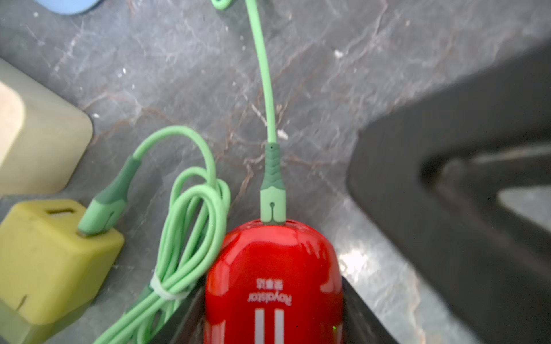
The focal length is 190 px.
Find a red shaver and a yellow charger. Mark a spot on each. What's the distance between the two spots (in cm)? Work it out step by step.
Red shaver: pixel (273, 268), depth ≈ 6.7 cm
Yellow charger: pixel (53, 255), depth ≈ 7.9 cm
Difference in the image plane ≈ 9.1 cm
Depth difference = 7.9 - 6.7 = 1.2 cm
Total distance = sqrt(difference in the image plane^2 + depth difference^2) = sqrt(9.1^2 + 1.2^2) = 9.2 cm
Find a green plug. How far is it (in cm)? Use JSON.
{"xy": [273, 197], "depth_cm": 7.9}
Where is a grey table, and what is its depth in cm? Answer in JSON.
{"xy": [402, 59], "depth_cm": 9.8}
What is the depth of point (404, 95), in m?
0.098
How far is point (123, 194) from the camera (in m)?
0.092
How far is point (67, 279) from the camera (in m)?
0.081
